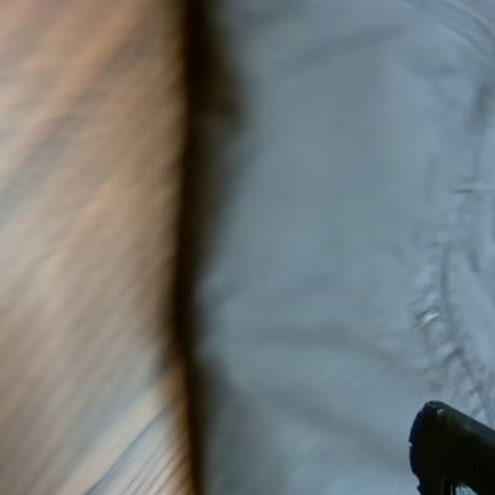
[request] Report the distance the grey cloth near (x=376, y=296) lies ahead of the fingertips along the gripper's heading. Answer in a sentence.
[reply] The forward distance from the fingertips along the approach axis to the grey cloth near (x=376, y=296) is 5 in.
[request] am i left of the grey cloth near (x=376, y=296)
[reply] Yes
